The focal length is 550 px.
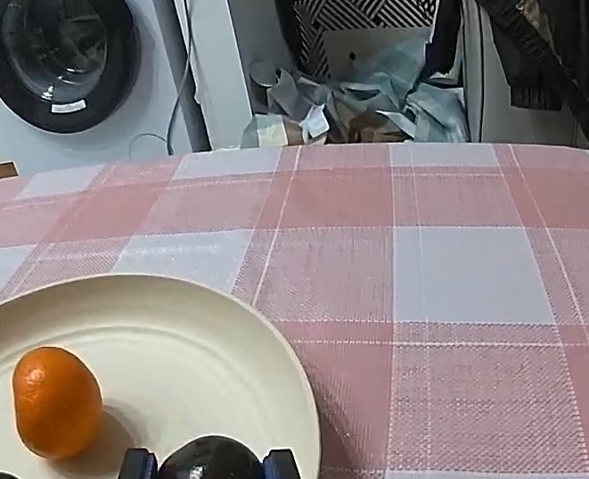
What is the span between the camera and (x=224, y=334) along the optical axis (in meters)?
0.207

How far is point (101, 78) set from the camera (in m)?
1.260

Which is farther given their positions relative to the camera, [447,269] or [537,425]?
[447,269]

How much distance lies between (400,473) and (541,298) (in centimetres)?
11.2

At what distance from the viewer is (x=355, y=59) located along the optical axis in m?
1.699

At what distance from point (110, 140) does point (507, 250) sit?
128.5 cm

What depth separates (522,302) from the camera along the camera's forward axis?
0.228 metres

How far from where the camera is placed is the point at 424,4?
1.558 m

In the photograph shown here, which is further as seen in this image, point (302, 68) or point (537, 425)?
point (302, 68)

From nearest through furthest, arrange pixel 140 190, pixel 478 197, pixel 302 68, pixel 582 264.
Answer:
pixel 582 264 < pixel 478 197 < pixel 140 190 < pixel 302 68

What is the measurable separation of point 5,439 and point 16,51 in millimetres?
1414

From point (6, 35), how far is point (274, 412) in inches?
57.47

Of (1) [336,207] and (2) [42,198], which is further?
(2) [42,198]

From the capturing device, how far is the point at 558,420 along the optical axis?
17.3 cm

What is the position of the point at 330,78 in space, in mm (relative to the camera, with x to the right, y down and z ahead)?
(128, -530, 1742)

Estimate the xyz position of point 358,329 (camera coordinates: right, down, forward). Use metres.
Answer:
(0.027, 0.037, 0.227)

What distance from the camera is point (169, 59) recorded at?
1242 millimetres

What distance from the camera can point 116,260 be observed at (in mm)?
303

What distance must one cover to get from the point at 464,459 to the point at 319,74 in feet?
5.566

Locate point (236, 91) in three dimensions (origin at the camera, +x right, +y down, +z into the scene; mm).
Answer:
(-131, -366, 1306)

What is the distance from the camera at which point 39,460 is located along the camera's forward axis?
179mm

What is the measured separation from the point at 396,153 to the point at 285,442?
248mm

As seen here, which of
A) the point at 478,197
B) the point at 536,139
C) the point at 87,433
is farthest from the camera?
the point at 536,139
